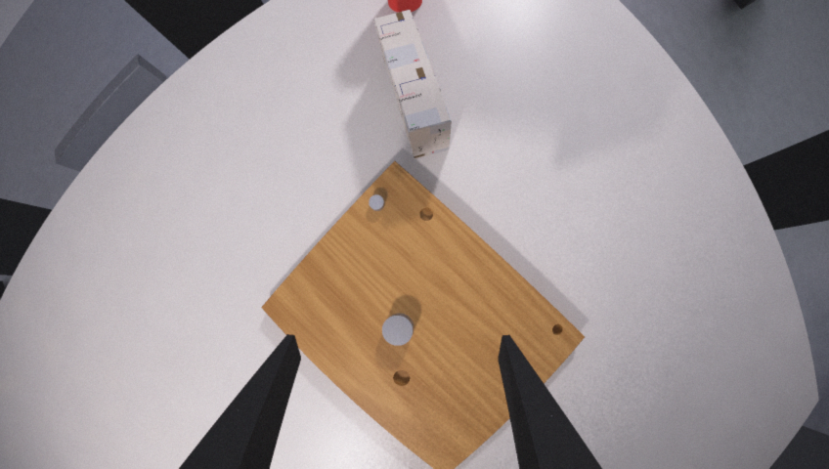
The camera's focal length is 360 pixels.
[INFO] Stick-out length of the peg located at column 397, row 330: 1.4 cm
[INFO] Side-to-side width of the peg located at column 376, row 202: 1.1 cm
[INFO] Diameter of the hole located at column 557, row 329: 0.8 cm
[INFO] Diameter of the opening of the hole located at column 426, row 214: 0.9 cm
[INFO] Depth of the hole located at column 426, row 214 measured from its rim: 0.4 cm
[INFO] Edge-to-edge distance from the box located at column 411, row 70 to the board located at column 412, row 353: 1.3 cm
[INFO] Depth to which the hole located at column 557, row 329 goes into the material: 0.6 cm
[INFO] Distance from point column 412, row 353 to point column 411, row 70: 19.3 cm
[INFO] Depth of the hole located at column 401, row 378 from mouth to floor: 0.6 cm
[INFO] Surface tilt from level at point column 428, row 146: 90°
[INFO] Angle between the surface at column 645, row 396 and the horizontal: 0°
